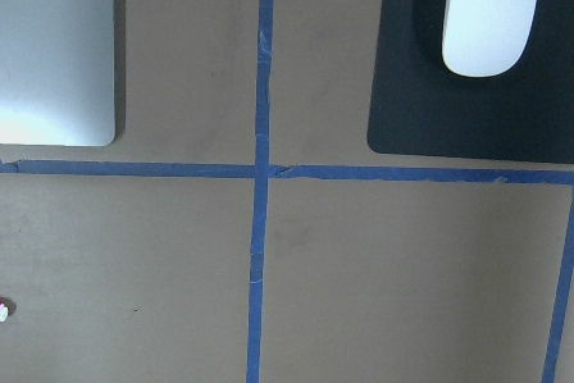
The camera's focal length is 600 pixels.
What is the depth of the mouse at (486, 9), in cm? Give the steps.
Actual size ~ 5.9 cm
Edges: (446, 4), (533, 15)
Apparent size = sqrt((533 - 446)**2 + (15 - 4)**2) = 88 px
Distance = focal length * actual size / apparent size = 600 * 5.9 / 88 = 40.2 cm
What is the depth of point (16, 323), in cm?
46.5
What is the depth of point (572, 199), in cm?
44.3
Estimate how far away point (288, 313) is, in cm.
46.3
